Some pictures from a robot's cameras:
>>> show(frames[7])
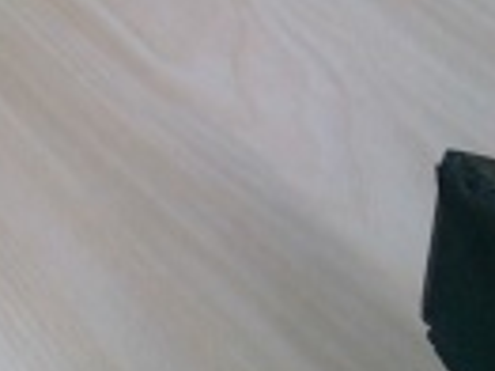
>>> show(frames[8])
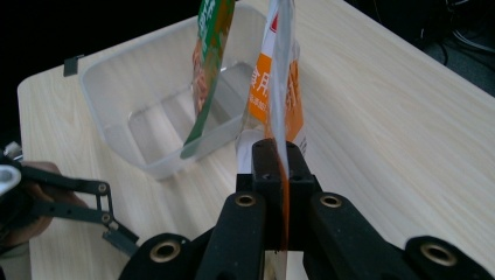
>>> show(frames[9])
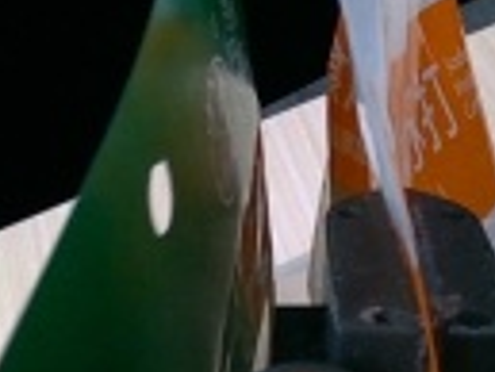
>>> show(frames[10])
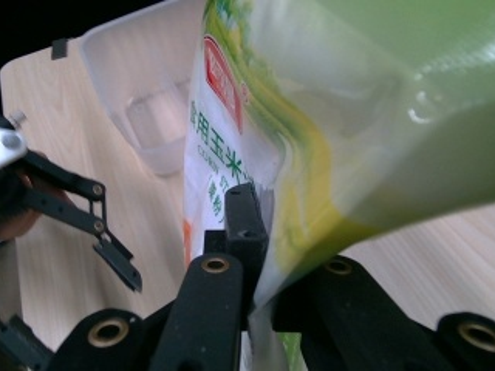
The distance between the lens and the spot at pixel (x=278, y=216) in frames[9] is 36.7 cm.
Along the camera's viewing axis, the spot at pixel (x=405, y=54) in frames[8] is 41.0 cm out.
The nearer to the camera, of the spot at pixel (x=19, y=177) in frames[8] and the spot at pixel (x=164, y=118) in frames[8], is the spot at pixel (x=19, y=177) in frames[8].
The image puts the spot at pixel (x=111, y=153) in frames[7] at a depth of 22.8 cm.
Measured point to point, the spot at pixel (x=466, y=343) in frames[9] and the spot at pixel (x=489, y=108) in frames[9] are 31.7 cm apart.
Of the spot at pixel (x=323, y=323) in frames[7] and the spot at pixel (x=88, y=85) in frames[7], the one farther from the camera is the spot at pixel (x=88, y=85) in frames[7].
